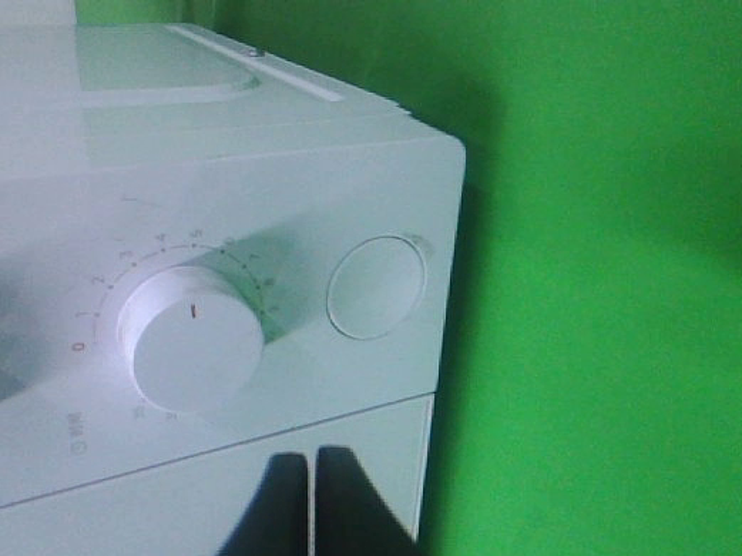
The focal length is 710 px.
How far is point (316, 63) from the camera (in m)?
0.33
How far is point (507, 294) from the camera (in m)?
0.23
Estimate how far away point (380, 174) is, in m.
0.20
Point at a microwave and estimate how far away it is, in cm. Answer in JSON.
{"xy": [126, 127], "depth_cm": 20.7}
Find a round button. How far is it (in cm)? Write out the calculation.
Position in the image: (375, 287)
Endpoints: (339, 331), (411, 243)
Apparent span = √((411 - 339)² + (331 - 243)²) = 114 px
Real span ≈ 3.4 cm
Depth = focal length × real span / apparent span = 710 × 3.4 / 114 = 21.2 cm
